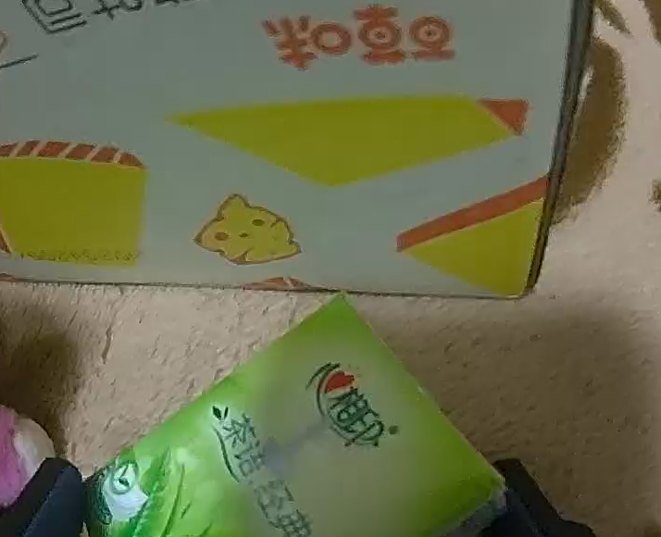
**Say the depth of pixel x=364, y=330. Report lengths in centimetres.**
approximately 11.4 centimetres

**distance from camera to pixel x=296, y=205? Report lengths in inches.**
approximately 4.5 inches

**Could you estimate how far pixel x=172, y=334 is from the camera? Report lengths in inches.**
approximately 6.1 inches

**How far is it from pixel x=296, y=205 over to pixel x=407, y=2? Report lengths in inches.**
approximately 2.2 inches

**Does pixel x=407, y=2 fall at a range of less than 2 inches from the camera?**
no

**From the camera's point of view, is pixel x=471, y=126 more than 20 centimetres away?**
no

